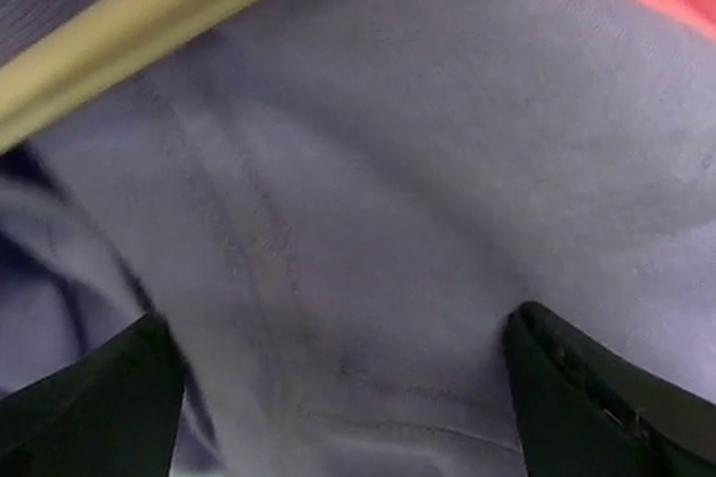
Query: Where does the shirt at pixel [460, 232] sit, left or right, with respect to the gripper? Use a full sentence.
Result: Relative to the gripper, the shirt at pixel [460, 232] is on the right.
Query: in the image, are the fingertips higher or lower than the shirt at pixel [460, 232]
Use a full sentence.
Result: The fingertips are lower in the image.
